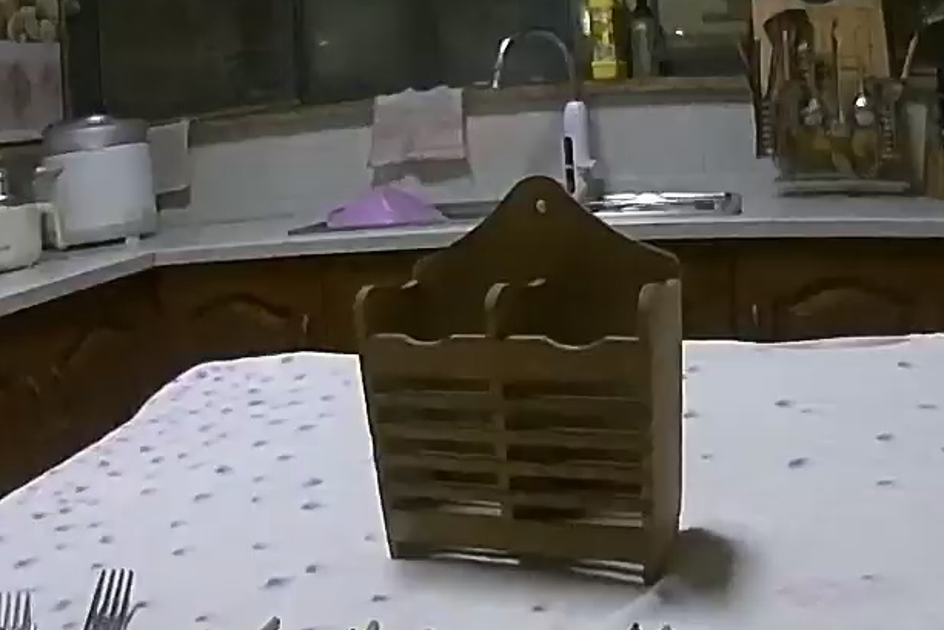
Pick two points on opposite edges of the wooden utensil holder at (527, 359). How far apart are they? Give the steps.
Physical size ≈ 18.7 cm
Edge pixels: (518, 184), (518, 556)
Size in pixels = 556 - 184 = 372 px
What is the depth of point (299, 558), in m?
0.474
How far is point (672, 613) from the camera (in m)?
0.407
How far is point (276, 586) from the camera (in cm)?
44.6
